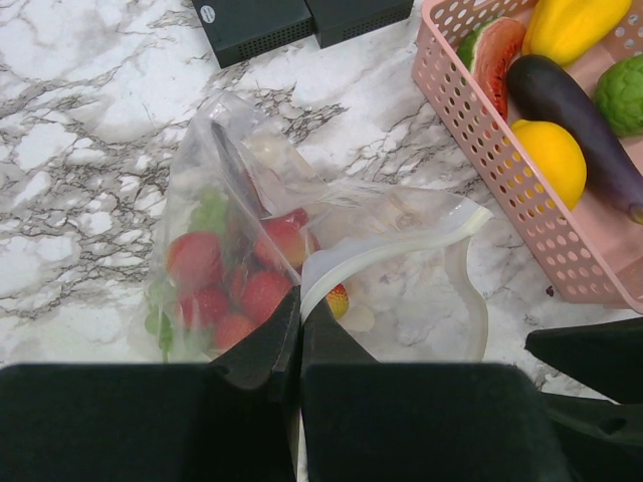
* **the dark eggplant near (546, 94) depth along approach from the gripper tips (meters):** 0.24
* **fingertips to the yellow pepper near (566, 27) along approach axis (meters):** 0.29
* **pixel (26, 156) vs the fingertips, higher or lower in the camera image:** higher
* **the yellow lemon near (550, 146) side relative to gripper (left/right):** right
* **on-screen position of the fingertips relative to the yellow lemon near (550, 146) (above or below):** below
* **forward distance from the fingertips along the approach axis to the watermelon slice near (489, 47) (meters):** 0.29
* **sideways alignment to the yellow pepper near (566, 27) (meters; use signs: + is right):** 0.22
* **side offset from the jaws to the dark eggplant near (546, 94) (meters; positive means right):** 0.20
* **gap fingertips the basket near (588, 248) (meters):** 0.24
